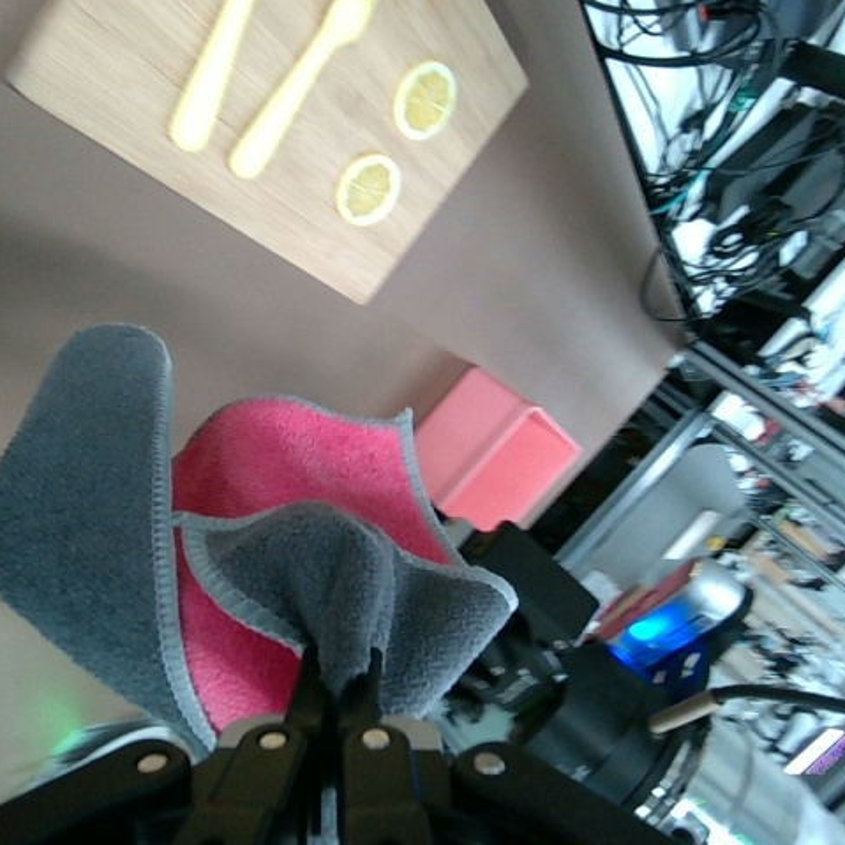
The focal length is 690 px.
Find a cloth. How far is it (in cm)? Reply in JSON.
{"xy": [184, 575], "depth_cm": 16.0}
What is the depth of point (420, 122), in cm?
54.5
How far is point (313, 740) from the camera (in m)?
0.13
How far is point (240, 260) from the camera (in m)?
0.53
